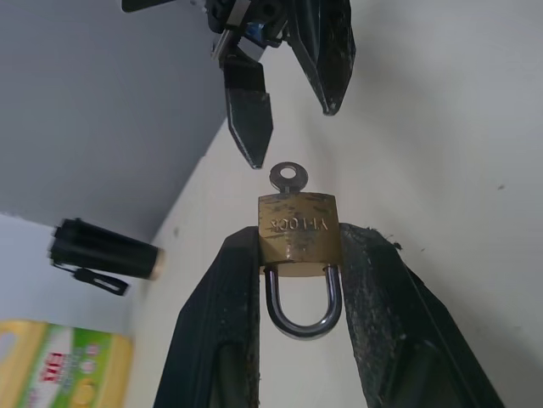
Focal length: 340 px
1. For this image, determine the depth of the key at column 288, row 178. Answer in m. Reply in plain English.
The z-distance from the camera to the key at column 288, row 178 is 0.116 meters.
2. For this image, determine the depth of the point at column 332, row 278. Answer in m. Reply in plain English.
The z-distance from the camera to the point at column 332, row 278 is 0.094 meters.
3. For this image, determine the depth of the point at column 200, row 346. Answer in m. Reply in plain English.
The z-distance from the camera to the point at column 200, row 346 is 0.059 meters.
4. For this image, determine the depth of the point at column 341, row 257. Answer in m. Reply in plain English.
The z-distance from the camera to the point at column 341, row 257 is 0.093 meters.
